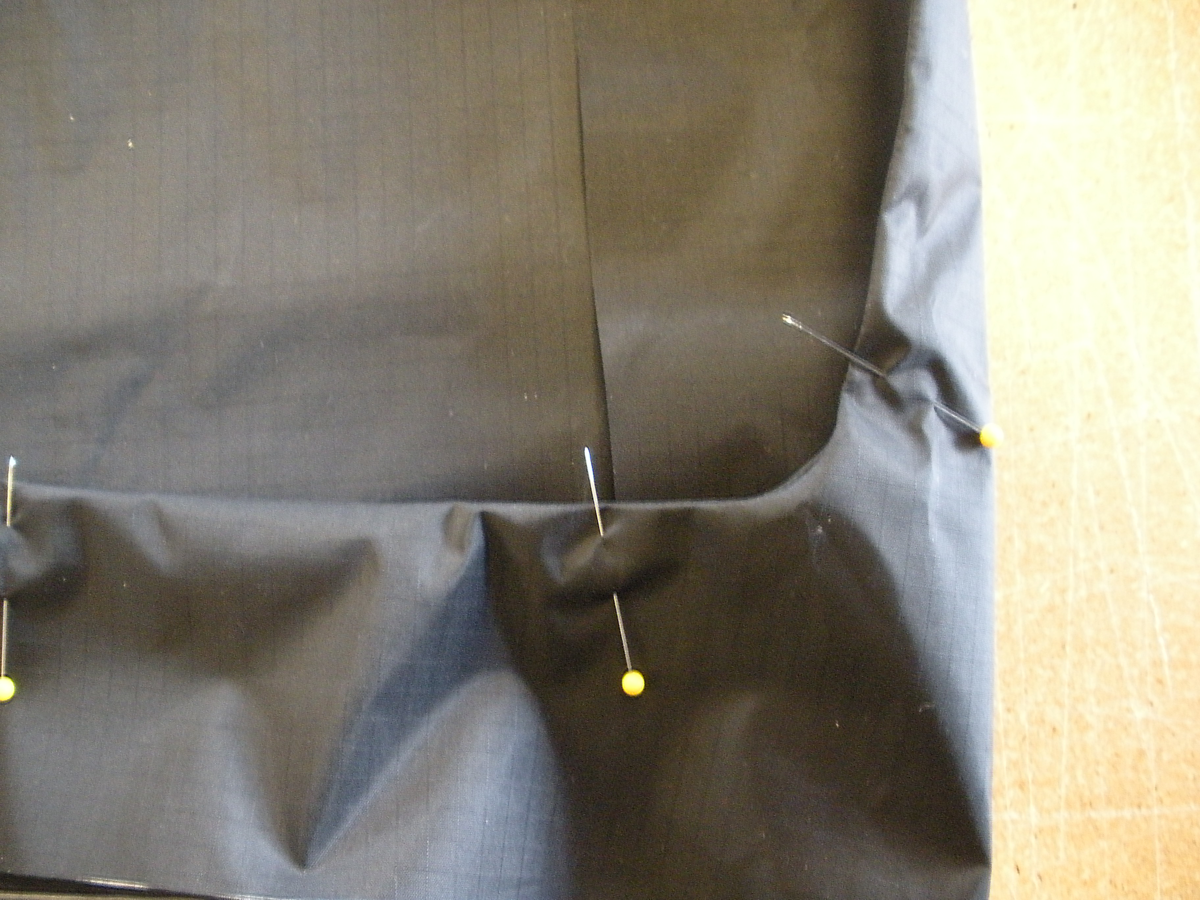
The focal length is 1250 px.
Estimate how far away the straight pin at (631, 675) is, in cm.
22.6
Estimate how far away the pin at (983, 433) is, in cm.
22.7
